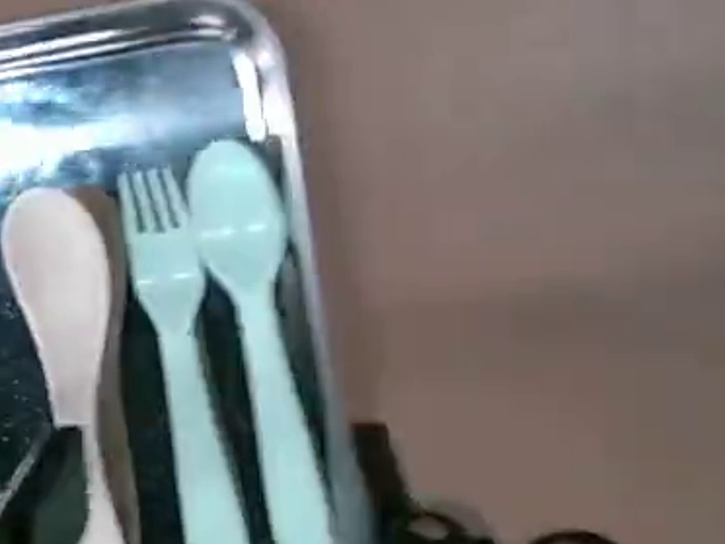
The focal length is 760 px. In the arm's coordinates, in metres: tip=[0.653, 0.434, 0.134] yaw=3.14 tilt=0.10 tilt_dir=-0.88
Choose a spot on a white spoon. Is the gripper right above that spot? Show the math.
White spoon: pixel (55, 254)
Spot straight below the gripper: (262, 325)
Gap right in the picture ≈ -0.071 m
Gap up in the picture ≈ 0.027 m
Picture right, in the arm's axes = (cos(yaw), sin(yaw)) = (cos(3.14), sin(3.14)) = (-1.000, 0.002)
Picture up, in the arm's axes = (-sin(yaw), cos(yaw)) = (-0.002, -1.000)
Move = gap right × picture right + gap up × picture up = -0.071 × (-1.000, 0.002) + 0.027 × (-0.002, -1.000) = (0.071, -0.027) m
Goal = tip + move = (0.653, 0.434) + (0.071, -0.027) = (0.724, 0.407) m
Distance to move = √(0.071² + (-0.027)²) = 0.076 m
Lined up (within 0.02 m)? 0.076 ≥ 0.02, so no
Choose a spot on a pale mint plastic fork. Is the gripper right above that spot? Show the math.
Pale mint plastic fork: pixel (168, 277)
Spot straight below the gripper: (262, 325)
Gap right in the picture ≈ -0.034 m
Gap up in the picture ≈ 0.017 m
Picture right, in the arm's axes = (cos(yaw), sin(yaw)) = (cos(3.14), sin(3.14)) = (-1.000, 0.002)
Picture up, in the arm's axes = (-sin(yaw), cos(yaw)) = (-0.002, -1.000)
Move = gap right × picture right + gap up × picture up = -0.034 × (-1.000, 0.002) + 0.017 × (-0.002, -1.000) = (0.034, -0.017) m
Goal = tip + move = (0.653, 0.434) + (0.034, -0.017) = (0.687, 0.417) m
Distance to move = √(0.034² + (-0.017)²) = 0.038 m
Lined up (within 0.02 m)? 0.038 ≥ 0.02, so no
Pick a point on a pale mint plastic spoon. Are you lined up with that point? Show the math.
Pale mint plastic spoon: pixel (232, 195)
Spot straight below the gripper: (262, 325)
Gap right in the picture ≈ -0.010 m
Gap up in the picture ≈ 0.047 m
Picture right, in the arm's axes = (cos(yaw), sin(yaw)) = (cos(3.14), sin(3.14)) = (-1.000, 0.002)
Picture up, in the arm's axes = (-sin(yaw), cos(yaw)) = (-0.002, -1.000)
Move = gap right × picture right + gap up × picture up = -0.010 × (-1.000, 0.002) + 0.047 × (-0.002, -1.000) = (0.010, -0.047) m
Goal = tip + move = (0.653, 0.434) + (0.010, -0.047) = (0.663, 0.387) m
Distance to move = √(0.010² + (-0.047)²) = 0.048 m
Lined up (within 0.02 m)? 0.048 ≥ 0.02, so no
